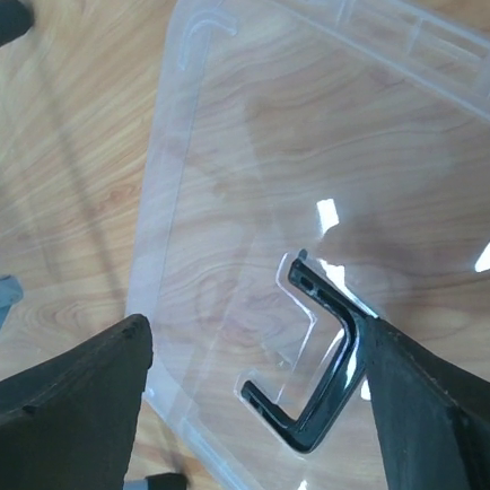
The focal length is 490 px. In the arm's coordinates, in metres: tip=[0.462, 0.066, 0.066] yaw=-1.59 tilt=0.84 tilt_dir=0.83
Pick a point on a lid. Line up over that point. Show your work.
Lid: pixel (357, 143)
Going straight down, the gripper lands at: (323, 291)
Error right in the picture ~ 0.004 m
Error up in the picture ~ 0.051 m
Picture right, in the arm's axes = (cos(yaw), sin(yaw)) = (cos(-1.59), sin(-1.59)) = (-0.019, -1.000)
Picture up, in the arm's axes = (-sin(yaw), cos(yaw)) = (1.000, -0.019)
Move = error right * picture right + error up * picture up = 0.004 * (-0.019, -1.000) + 0.051 * (1.000, -0.019) = (0.051, -0.005) m
Target = tip + move = (0.462, 0.066) + (0.051, -0.005) = (0.513, 0.061) m
Distance to move = sqrt(0.051**2 + (-0.005)**2) = 0.051 m
Lined up already (within 0.02 m)? 0.051 >= 0.02, so no
